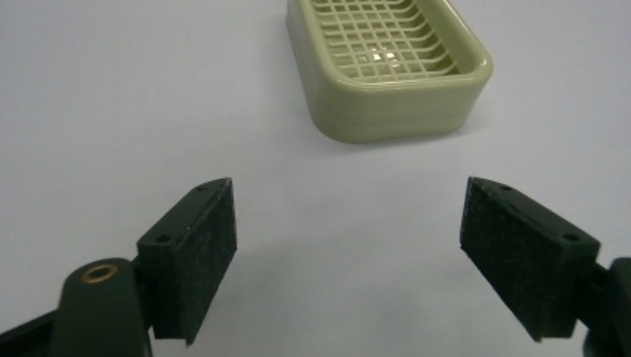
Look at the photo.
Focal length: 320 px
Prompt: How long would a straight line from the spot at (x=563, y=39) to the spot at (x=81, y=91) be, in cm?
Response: approximately 30.5 cm

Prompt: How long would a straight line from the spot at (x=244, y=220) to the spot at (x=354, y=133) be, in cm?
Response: approximately 6.6 cm

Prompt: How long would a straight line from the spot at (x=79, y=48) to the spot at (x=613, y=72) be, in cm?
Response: approximately 33.0 cm

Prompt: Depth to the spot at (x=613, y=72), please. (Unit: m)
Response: approximately 0.205 m

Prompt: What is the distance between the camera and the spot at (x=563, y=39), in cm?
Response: approximately 22.3 cm

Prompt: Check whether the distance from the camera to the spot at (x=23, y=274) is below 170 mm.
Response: yes

